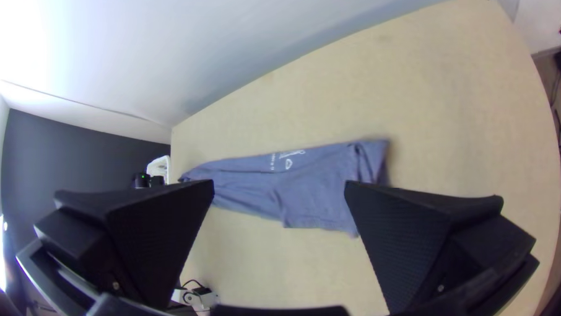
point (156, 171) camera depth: 1100 millimeters
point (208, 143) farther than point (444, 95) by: 396 millimeters
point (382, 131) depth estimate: 342 millimeters
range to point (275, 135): 492 millimeters
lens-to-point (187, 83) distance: 752 millimeters
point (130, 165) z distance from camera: 1448 millimeters
